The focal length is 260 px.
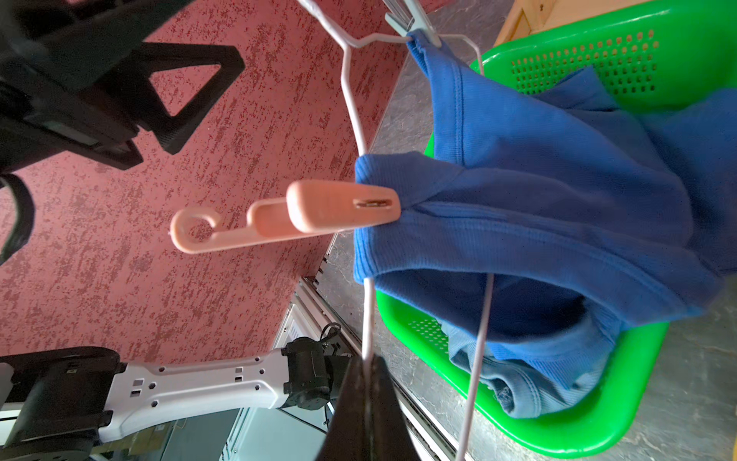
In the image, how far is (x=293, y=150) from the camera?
62.8cm

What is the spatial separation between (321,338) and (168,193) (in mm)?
413

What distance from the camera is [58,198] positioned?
432mm

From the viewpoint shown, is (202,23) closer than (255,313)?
Yes

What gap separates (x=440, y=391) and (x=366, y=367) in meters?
0.34

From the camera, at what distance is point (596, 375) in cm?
19.6

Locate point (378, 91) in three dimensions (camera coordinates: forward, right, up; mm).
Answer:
(722, 42, 349)

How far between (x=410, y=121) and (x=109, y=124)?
1.757ft

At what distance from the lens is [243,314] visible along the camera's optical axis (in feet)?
2.20

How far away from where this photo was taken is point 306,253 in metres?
0.73

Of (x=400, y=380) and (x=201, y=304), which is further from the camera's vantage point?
(x=201, y=304)

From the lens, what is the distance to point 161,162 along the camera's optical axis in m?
0.49

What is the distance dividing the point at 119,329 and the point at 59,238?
198 mm

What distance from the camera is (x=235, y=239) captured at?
0.08 metres

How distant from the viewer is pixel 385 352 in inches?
17.65

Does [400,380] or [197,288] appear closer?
[400,380]

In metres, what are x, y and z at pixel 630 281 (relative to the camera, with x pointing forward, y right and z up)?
(0.141, 0.146, -0.028)

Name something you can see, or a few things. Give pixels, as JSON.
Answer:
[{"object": "pink clothespin", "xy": [304, 214]}]
